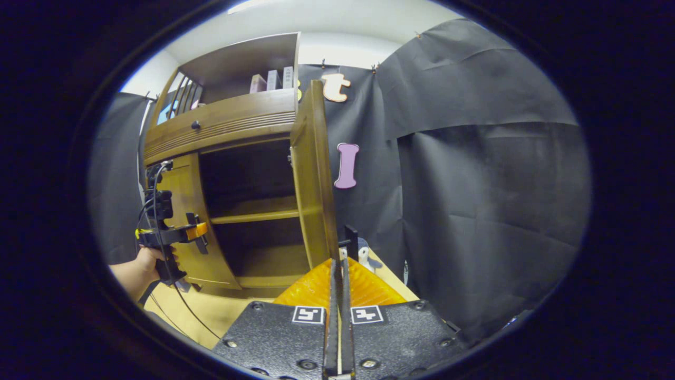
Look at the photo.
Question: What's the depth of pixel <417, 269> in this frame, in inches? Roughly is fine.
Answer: Somewhere near 35 in.

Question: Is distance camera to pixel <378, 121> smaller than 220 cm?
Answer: yes

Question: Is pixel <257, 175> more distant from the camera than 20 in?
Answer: yes

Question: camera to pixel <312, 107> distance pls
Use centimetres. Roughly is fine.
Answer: Its depth is about 13 cm.

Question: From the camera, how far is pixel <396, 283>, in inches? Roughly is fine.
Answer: About 21 in.

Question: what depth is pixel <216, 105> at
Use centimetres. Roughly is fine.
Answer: I'd estimate 33 cm.

